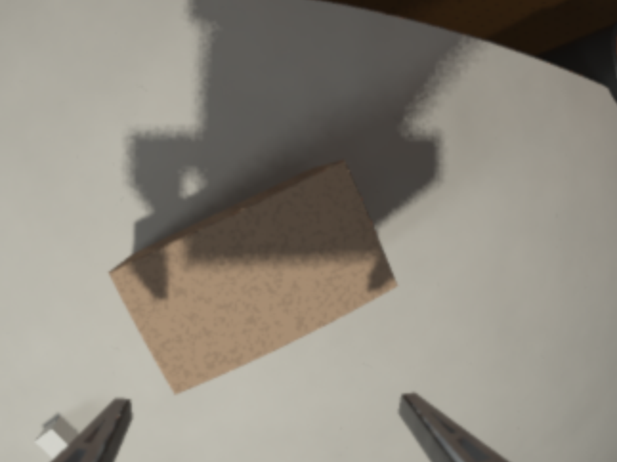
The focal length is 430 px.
Q1. Can you tell how far the block at (56, 436) is from the camera? (Unit: centimetres)
A1. About 21.7 centimetres.

Q2. From this vantage point, how far off is the box at (255, 275)? (Unit: centimetres)
A2. 19.2 centimetres or so.

Q3. Where along the depth axis is point (516, 29), counting from the camera? (Unit: centimetres)
A3. Looks like 63.7 centimetres.

Q4. How far back from the lens is point (218, 258)? (Unit: centimetres)
A4. Maybe 18.7 centimetres.

Q5. In this image, which is closer: point (539, 182) or point (88, 409)?
A5. Point (88, 409) is the nearer one.

